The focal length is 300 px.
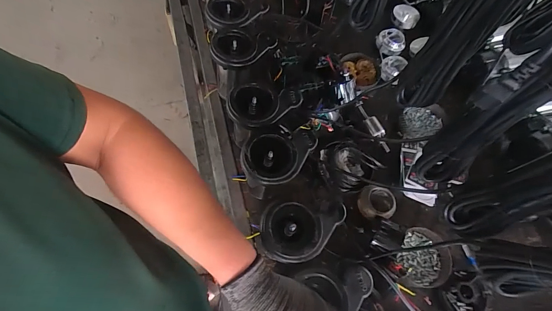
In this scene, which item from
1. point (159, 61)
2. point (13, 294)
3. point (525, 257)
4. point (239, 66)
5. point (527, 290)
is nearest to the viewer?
point (13, 294)

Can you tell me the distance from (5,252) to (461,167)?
52.1 cm

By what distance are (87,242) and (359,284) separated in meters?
0.439

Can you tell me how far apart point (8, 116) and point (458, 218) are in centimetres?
54.1

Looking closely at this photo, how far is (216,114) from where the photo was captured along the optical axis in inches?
33.26

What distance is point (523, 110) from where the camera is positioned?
308 millimetres

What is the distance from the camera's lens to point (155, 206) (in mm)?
350

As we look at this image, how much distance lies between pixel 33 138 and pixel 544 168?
1.615ft

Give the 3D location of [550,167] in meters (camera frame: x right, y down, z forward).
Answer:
(0.272, 0.012, 0.292)

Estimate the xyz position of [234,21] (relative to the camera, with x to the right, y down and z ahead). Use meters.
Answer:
(-0.107, -0.344, 0.760)

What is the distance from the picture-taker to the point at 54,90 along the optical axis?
0.297m

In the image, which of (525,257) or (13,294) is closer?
(13,294)

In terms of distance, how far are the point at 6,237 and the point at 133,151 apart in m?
0.148

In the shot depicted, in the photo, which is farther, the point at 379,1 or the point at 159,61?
the point at 159,61

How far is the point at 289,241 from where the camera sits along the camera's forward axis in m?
0.569

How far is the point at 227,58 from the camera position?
703 millimetres

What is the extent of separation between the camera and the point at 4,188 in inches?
8.53

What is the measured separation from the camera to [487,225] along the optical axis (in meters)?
0.395

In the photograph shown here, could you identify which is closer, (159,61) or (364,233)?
(364,233)

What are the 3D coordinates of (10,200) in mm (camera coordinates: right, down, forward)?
(-197, 34, 219)

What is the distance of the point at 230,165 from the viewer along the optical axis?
0.791 m

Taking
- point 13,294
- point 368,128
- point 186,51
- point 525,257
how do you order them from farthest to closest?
point 186,51 → point 368,128 → point 525,257 → point 13,294

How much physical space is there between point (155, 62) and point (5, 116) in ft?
6.439
